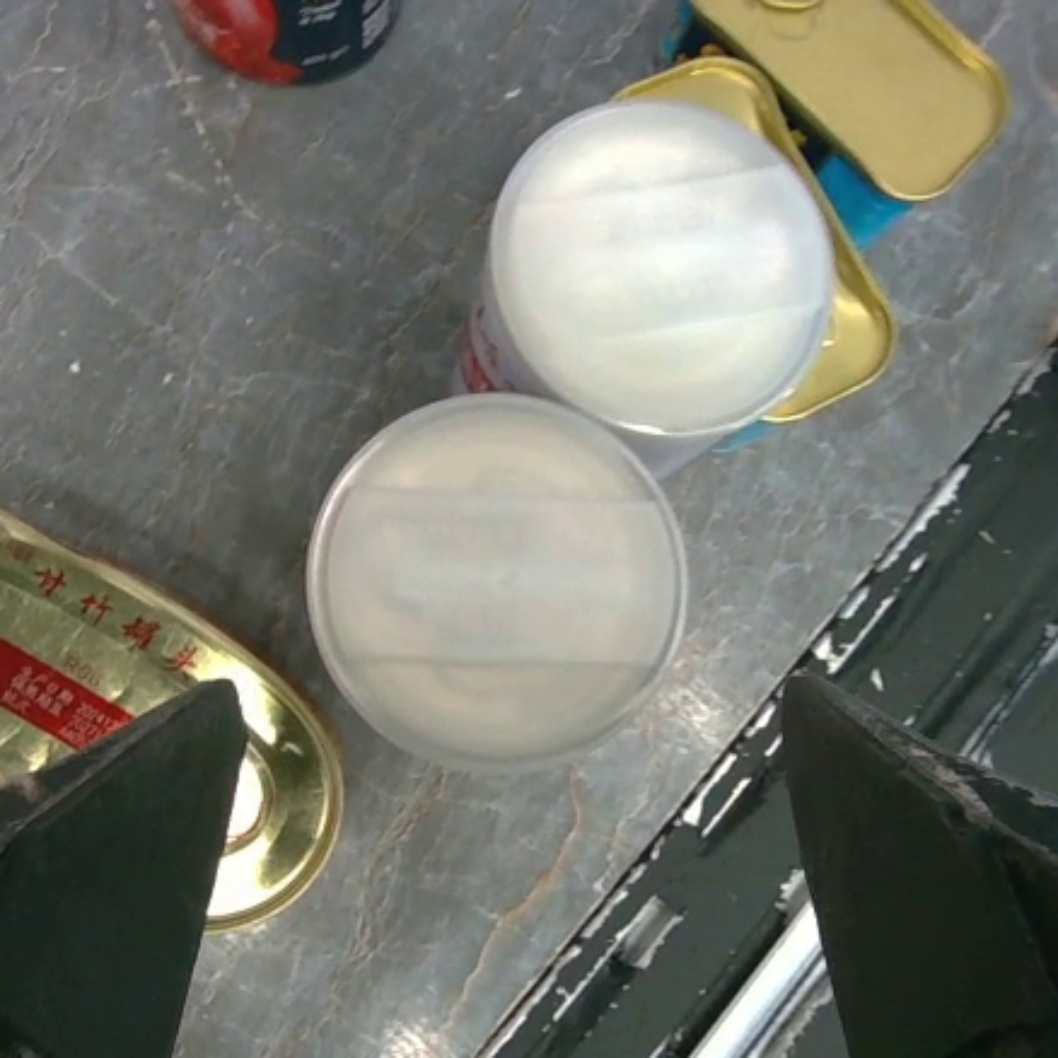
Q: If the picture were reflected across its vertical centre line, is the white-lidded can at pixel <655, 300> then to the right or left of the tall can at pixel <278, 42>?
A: Left
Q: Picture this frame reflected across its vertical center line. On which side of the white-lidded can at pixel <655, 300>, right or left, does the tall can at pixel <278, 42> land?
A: Right
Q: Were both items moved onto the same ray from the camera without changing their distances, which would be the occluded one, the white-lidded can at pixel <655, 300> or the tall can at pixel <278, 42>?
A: The tall can
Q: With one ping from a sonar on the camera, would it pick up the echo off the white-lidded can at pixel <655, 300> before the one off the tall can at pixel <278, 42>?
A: Yes
